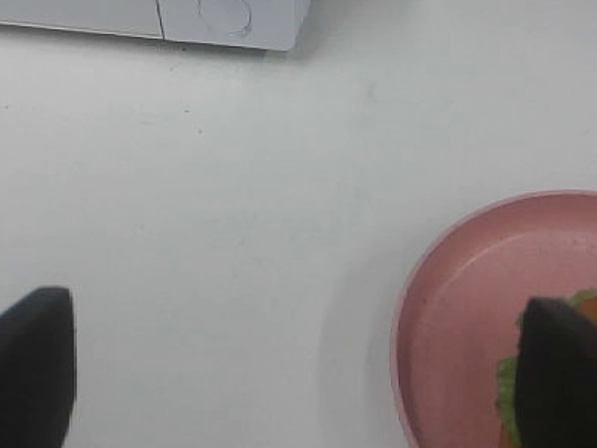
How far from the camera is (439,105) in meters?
0.488

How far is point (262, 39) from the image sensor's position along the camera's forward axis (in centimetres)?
50.8

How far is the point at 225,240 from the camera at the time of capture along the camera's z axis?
426 millimetres

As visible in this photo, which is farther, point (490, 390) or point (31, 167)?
point (31, 167)

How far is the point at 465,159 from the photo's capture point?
459 mm

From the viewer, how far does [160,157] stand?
1.528 feet

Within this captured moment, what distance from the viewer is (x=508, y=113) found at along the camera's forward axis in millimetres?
482

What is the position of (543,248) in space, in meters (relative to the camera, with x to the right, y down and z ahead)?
(0.129, 0.013, 0.409)

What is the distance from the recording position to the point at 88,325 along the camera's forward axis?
395mm

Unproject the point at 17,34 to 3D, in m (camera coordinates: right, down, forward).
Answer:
(-0.200, -0.135, 0.542)

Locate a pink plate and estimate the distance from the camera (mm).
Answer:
[488,313], 387 mm

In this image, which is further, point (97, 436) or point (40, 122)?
point (40, 122)

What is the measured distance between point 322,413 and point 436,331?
67 millimetres

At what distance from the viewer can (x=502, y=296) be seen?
0.392 m

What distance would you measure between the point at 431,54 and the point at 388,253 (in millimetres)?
172

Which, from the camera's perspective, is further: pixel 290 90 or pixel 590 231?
pixel 290 90

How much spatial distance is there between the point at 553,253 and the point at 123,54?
31.2 centimetres

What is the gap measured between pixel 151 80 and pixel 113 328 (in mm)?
189
